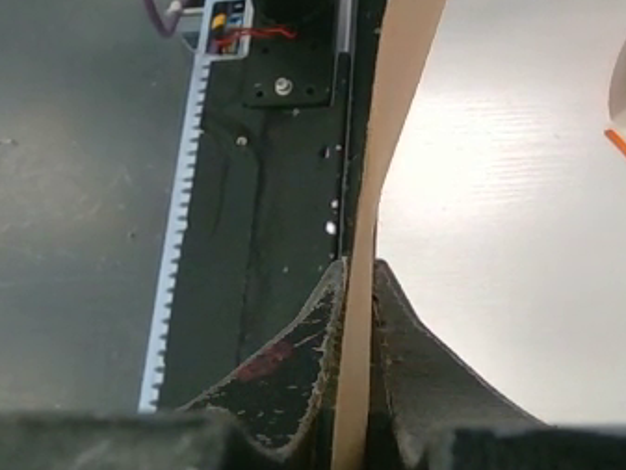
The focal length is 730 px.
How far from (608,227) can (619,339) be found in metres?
0.07

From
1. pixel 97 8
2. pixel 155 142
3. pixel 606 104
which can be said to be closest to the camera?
pixel 606 104

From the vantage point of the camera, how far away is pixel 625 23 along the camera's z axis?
509mm

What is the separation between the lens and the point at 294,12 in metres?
0.56

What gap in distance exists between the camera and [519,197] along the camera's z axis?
490 millimetres

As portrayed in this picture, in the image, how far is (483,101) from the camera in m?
0.52

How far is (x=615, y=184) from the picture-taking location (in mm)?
474

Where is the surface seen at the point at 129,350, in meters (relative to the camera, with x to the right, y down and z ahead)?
(-0.127, 0.080, 0.530)

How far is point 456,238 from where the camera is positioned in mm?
494

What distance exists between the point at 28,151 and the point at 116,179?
0.09m

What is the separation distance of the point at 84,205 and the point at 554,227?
353mm

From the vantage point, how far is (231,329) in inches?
20.19

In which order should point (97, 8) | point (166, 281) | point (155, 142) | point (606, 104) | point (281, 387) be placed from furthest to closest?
point (97, 8) > point (155, 142) > point (166, 281) > point (606, 104) > point (281, 387)

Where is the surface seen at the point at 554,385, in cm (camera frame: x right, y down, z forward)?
(15.0, 9.3, 44.6)

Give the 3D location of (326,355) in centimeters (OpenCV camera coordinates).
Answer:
(0.2, 1.6, 9.7)

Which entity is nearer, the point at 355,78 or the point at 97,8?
the point at 355,78

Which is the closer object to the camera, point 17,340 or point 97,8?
point 17,340

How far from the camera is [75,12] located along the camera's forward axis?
2.147 feet

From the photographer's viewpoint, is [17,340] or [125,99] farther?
[125,99]

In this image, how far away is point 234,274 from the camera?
1.724 feet

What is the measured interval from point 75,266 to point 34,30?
23.7 centimetres

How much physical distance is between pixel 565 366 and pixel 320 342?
387 millimetres

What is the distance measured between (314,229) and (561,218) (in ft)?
0.56
